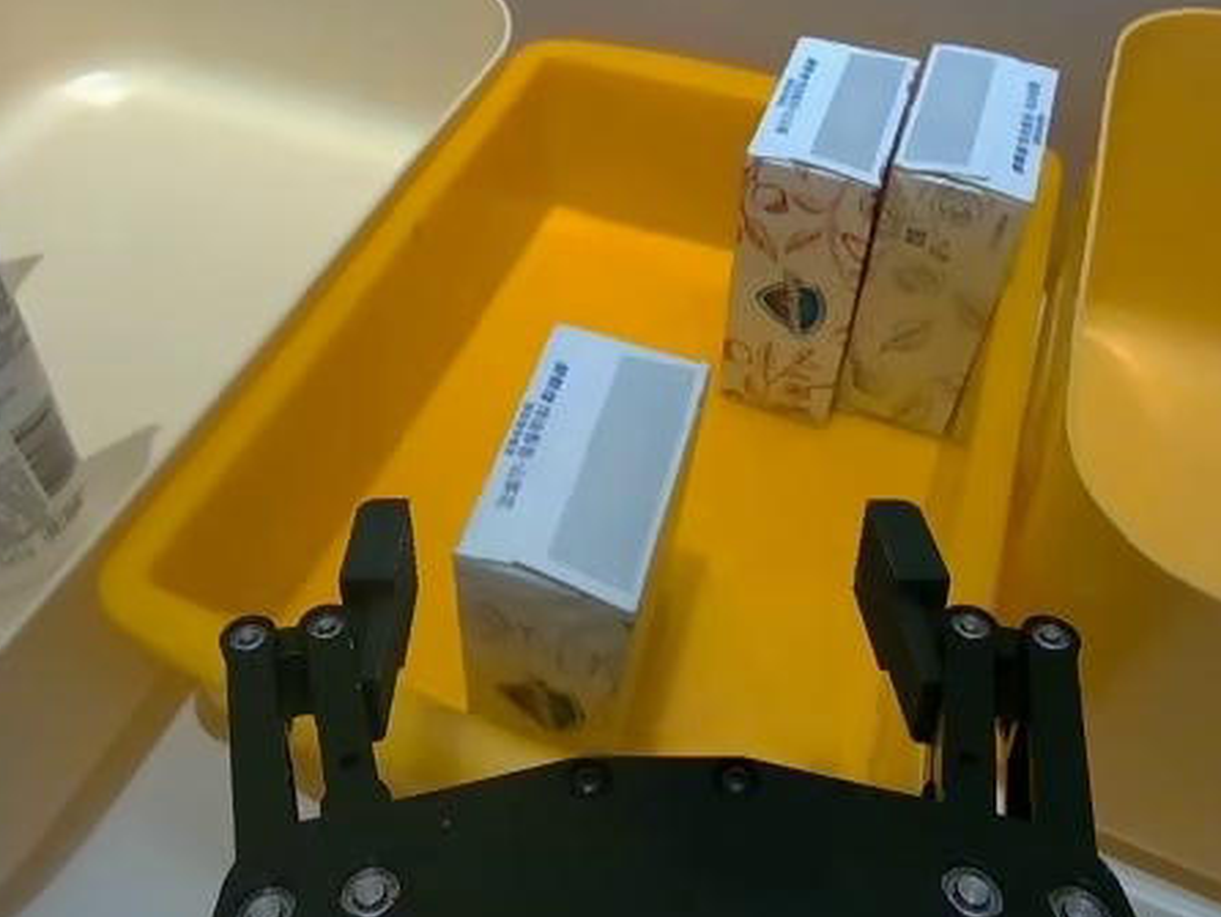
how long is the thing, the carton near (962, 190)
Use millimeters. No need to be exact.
112

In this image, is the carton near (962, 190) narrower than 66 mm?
Yes

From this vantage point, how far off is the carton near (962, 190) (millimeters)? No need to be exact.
267

